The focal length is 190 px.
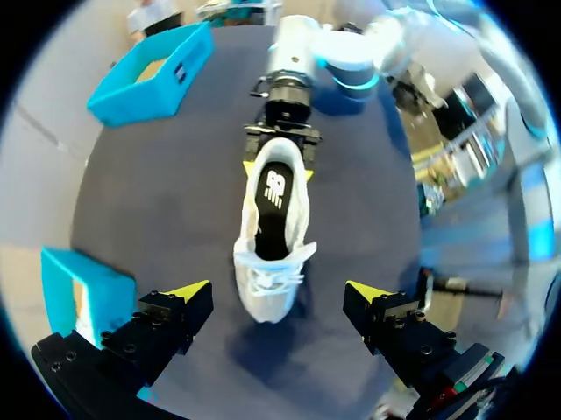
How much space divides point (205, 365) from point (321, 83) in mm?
766

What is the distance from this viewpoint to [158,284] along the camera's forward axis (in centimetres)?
29.6

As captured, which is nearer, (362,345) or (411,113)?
(362,345)

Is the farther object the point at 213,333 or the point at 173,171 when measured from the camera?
the point at 173,171

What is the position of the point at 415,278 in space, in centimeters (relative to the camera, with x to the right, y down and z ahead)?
(32.6, 15.4, 33.7)

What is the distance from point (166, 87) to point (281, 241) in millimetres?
435

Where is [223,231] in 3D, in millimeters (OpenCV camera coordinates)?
(-103, 32, 330)

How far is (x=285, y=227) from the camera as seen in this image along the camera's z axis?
0.30 meters

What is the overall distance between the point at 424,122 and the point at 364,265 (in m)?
2.25

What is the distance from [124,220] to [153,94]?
0.975 ft

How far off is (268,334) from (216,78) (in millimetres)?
657

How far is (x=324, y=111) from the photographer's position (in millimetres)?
405

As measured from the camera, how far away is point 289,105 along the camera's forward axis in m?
0.22

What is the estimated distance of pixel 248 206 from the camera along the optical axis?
246 millimetres

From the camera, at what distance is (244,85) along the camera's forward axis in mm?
409

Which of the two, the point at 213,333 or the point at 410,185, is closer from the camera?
the point at 213,333

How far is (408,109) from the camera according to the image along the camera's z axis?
1460 mm

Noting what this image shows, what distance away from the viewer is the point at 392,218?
36.1 cm

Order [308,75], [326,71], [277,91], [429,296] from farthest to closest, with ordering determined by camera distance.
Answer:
[429,296] → [326,71] → [308,75] → [277,91]

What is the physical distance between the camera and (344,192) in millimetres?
364

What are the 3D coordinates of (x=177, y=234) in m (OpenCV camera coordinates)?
(-0.197, 0.040, 0.320)

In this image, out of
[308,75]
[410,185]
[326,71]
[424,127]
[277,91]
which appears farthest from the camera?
[424,127]

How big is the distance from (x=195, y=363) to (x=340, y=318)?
1.050ft
